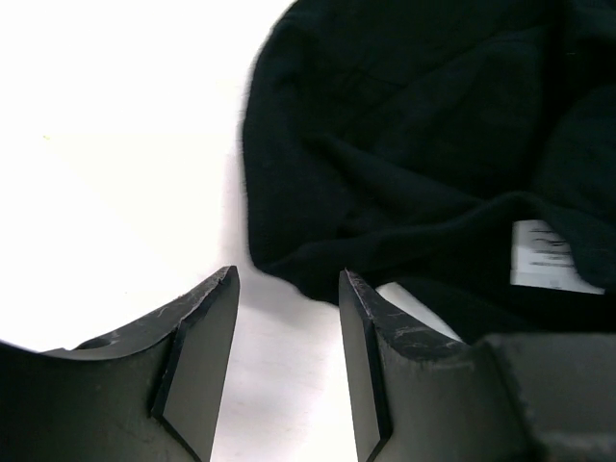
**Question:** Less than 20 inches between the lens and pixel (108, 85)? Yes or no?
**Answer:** Yes

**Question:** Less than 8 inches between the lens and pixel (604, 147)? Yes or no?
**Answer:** Yes

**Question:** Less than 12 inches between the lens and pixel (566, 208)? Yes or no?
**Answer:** Yes

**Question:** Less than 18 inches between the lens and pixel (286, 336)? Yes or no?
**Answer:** Yes

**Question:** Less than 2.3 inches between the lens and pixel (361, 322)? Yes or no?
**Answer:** No

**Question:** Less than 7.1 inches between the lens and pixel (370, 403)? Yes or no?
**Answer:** Yes

